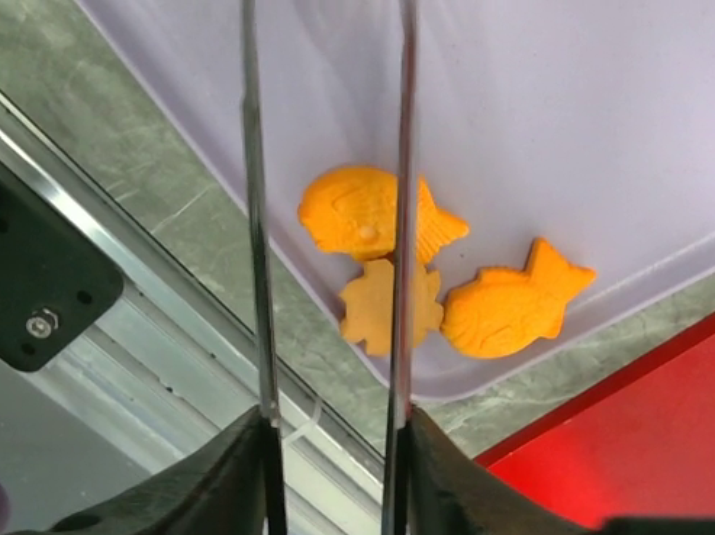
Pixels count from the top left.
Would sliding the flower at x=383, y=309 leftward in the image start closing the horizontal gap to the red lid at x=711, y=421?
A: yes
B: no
B
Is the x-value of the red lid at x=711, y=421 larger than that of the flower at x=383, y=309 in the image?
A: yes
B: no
A
